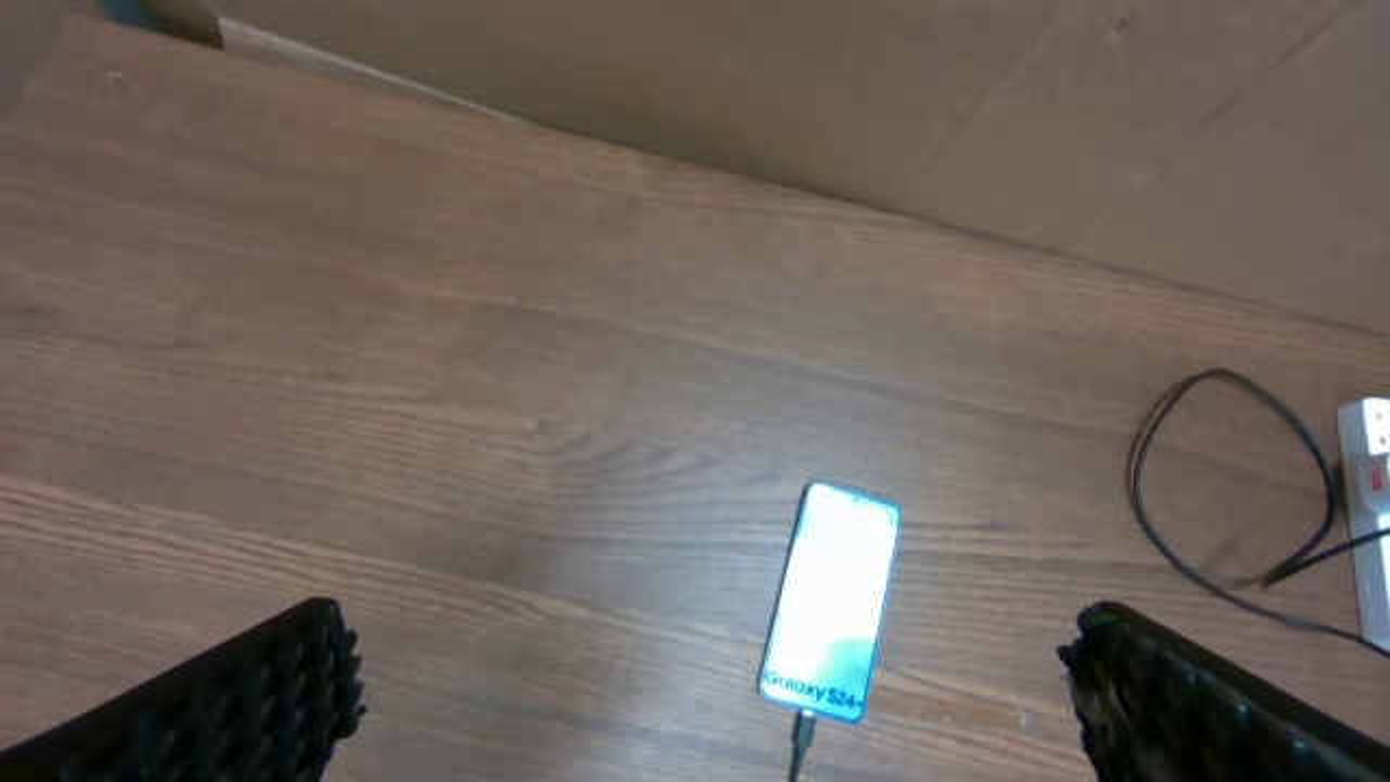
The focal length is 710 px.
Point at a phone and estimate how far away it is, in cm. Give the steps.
Pixel: (832, 600)
Endpoints: (809, 708), (857, 492)
Apparent span = sqrt((857 - 809)^2 + (708 - 492)^2) = 221 px
Real span ≈ 15.7 cm
Depth = focal length * real span / apparent span = 710 * 15.7 / 221 = 50.4 cm
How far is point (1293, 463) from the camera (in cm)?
60.1
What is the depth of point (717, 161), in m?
0.616
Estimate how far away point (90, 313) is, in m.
0.511
